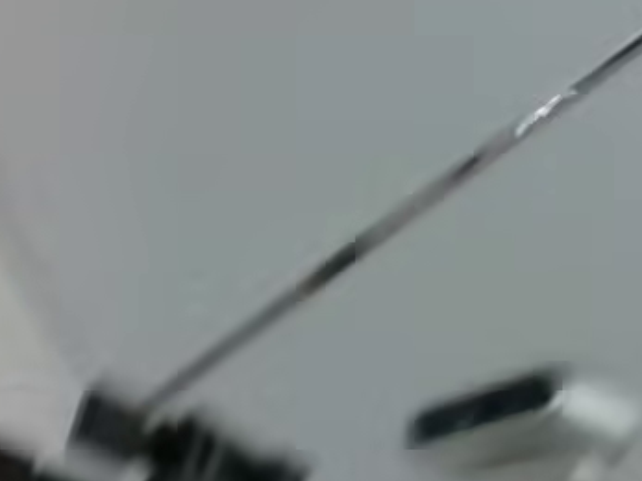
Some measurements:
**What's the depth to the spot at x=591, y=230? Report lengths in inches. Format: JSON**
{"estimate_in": 27.5}

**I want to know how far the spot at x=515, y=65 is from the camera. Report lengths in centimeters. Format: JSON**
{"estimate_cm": 70.3}

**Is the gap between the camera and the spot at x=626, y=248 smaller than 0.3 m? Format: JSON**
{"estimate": false}

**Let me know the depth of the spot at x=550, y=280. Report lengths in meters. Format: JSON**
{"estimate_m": 0.703}

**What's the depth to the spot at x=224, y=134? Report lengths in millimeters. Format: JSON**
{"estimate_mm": 735}

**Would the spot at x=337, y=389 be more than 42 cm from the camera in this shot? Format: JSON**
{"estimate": true}

